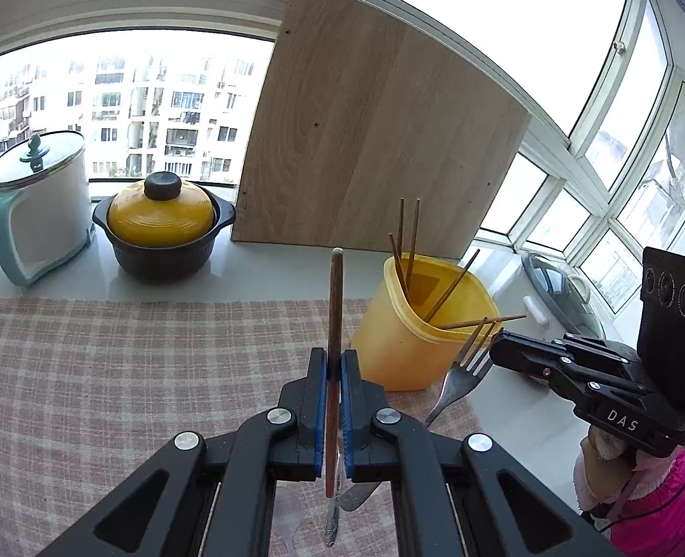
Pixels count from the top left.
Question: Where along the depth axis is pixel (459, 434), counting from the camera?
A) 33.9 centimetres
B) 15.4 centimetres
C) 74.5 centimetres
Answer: A

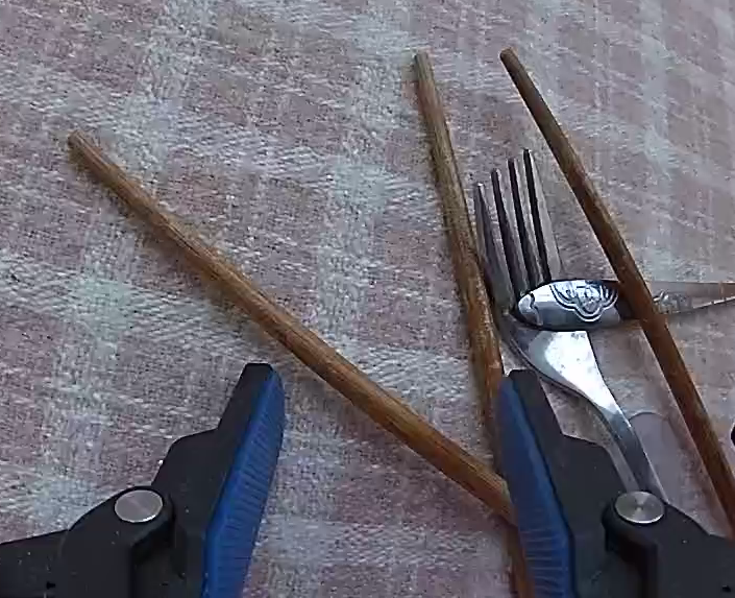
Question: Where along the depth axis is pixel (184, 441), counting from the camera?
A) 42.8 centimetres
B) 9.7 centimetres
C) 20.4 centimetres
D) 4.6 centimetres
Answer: B

